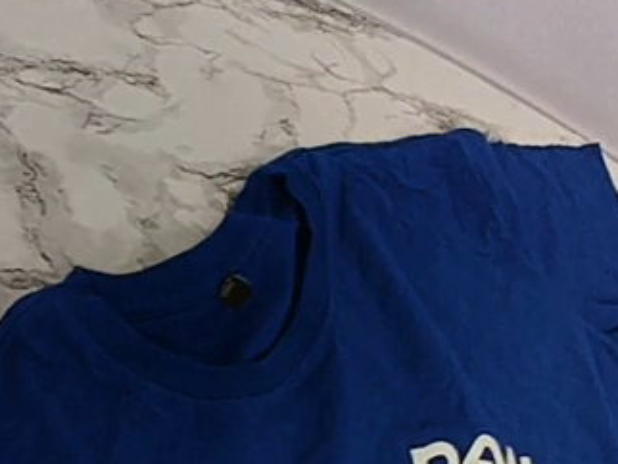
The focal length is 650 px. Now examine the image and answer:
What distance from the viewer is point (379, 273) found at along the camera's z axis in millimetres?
366

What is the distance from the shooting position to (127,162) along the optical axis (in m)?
0.347

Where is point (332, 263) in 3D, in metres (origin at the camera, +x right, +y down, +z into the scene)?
(0.013, 0.018, 0.359)

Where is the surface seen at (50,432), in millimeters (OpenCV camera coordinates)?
(-110, 84, 251)

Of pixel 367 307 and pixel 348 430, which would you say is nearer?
pixel 348 430

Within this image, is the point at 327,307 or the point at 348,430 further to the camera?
the point at 327,307

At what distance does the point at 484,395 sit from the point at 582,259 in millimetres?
162

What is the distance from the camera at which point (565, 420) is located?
0.376m

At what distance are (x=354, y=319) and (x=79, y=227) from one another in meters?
0.153

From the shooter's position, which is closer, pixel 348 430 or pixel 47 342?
pixel 47 342

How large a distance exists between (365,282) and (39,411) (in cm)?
19.1

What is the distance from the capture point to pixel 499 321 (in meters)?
0.391

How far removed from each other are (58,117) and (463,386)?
10.72 inches

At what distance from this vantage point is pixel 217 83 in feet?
1.315

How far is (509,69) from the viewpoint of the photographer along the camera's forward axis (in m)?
0.539

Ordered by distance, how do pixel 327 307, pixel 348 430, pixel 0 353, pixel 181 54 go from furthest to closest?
pixel 181 54 > pixel 327 307 > pixel 348 430 > pixel 0 353

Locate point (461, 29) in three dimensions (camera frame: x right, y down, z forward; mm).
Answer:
(128, -171, 519)

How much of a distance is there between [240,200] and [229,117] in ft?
0.222

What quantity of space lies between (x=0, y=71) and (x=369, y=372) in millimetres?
271

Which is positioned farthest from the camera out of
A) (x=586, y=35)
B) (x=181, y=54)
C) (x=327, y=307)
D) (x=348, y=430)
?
(x=586, y=35)

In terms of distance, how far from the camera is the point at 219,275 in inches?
12.25

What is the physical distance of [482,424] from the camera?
1.118 feet

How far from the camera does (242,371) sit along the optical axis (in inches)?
11.69
